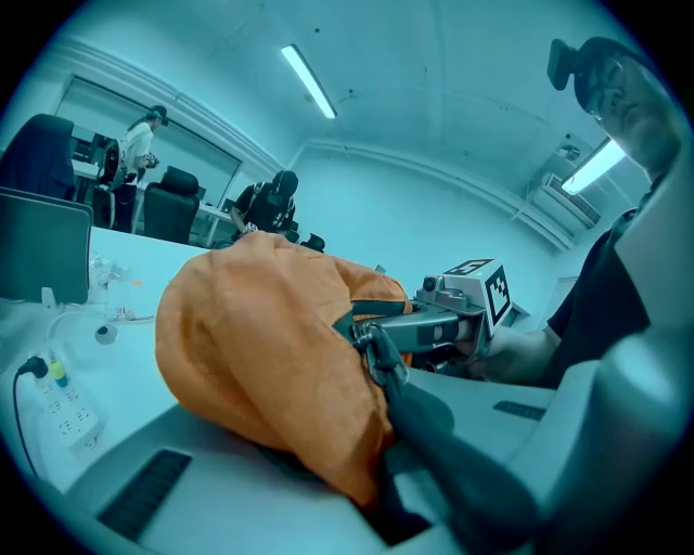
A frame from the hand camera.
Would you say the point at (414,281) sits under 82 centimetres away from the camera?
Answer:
no
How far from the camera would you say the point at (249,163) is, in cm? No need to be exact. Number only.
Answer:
244
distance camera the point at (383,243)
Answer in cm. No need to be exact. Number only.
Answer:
222
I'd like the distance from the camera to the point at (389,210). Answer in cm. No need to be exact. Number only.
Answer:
223
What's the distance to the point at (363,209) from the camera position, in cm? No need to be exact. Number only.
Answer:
234
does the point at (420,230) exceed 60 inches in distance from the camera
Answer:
yes
